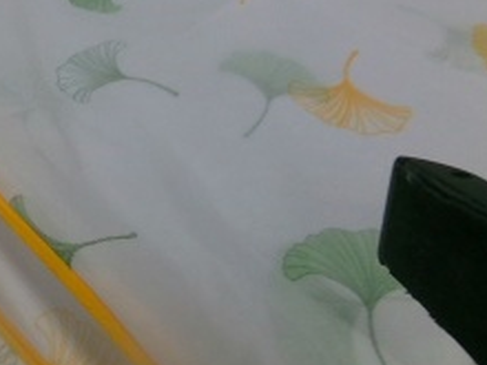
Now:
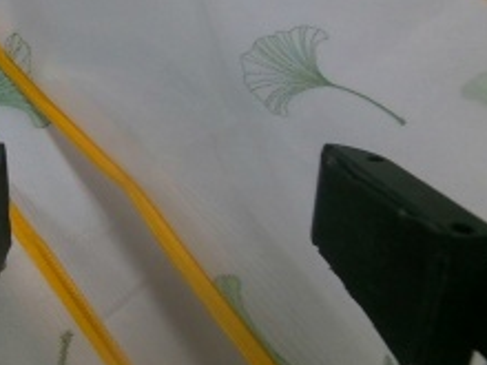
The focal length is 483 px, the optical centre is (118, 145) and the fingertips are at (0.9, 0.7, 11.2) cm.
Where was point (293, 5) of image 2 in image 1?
[101, 28]
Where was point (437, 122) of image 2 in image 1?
[200, 90]
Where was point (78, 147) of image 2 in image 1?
out of view
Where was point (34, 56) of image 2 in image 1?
out of view
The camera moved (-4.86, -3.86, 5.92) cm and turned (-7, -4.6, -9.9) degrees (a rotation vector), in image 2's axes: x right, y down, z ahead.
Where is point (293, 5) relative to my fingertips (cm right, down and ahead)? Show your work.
Match in image 1: (101, 28)
Lens distortion: small
Without the rotation = (101, 28) rotated by (7, 4.6, 9.9) degrees = (166, -35)
Disparity in x = 166 - 293 = -127 px
Pixels from centre = 166 - 118 = 48 px
Depth = (focal length * move right - pixels from centre * move ahead) / disparity = (483 * (-4.86) - 48 * 5.92) / (-127) = (-2347.38 - 284.16) / (-127) = -2631.54 / (-127) = 20.7 cm
Right of the camera = (x - centre x) * depth / focal length = (293 - 118) * 20.7 / 483 = 7.5 cm
Down from the camera = (y - centre y) * depth / focal length = (5 - 145) * 20.7 / 483 = -6.0 cm
From the fingertips = (right, down, depth) - fingertips = (7.5, -6.0, 20.7) - (0.9, 0.7, 11.2) = (6.6, -6.7, 9.5) cm
If I closed now, would that point be between the fingertips? no
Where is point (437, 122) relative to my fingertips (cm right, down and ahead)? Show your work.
Match in image 1: (200, 90)
Lens distortion: small
Without the rotation = (200, 90) rotated by (7, 4.6, 9.9) degrees = (256, 47)
Disparity in x = 256 - 437 = -181 px
Pixels from centre = 256 - 118 = 138 px
Depth = (focal length * move right - pixels from centre * move ahead) / disparity = (483 * (-4.86) - 138 * 5.92) / (-181) = (-2347.38 - 816.96) / (-181) = -3164.34 / (-181) = 17.5 cm
Right of the camera = (x - centre x) * depth / focal length = (437 - 118) * 17.5 / 483 = 11.6 cm
Down from the camera = (y - centre y) * depth / focal length = (122 - 145) * 17.5 / 483 = -0.8 cm
From the fingertips = (right, down, depth) - fingertips = (11.6, -0.8, 17.5) - (0.9, 0.7, 11.2) = (10.7, -1.5, 6.3) cm
If I closed now, would that point be between the fingertips? no
